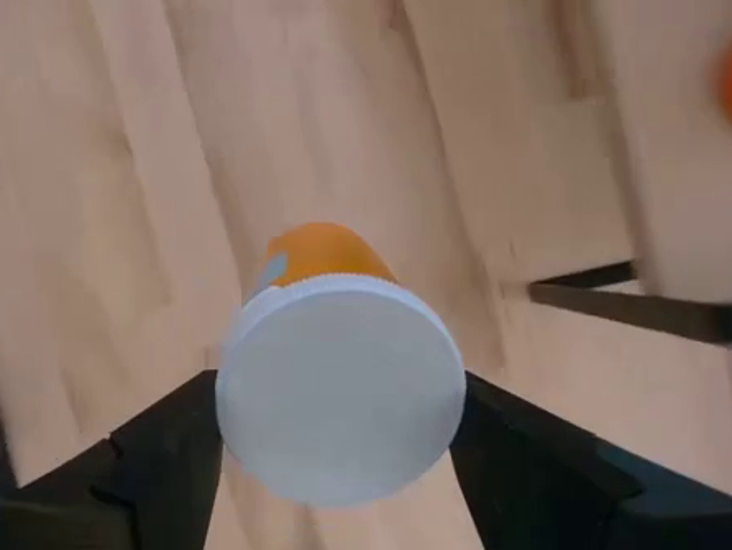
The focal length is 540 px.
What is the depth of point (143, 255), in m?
0.345
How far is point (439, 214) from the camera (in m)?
0.311
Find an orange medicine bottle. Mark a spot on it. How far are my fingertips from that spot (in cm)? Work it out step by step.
Where the fingertips would meet: at (342, 390), depth ≈ 10.9 cm
Orange medicine bottle: at (333, 386), depth ≈ 9.3 cm
Forward = object depth − fingertip depth = 9.3 − 10.9 = -1.6 cm
Right of the fingertips ≈ -0.3 cm
Down from the fingertips ≈ -0.3 cm
Distance = √(forward² + right² + down²) = √((-1.6)² + (-0.3)² + (-0.3)²) = 1.7 cm
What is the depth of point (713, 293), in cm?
15.6
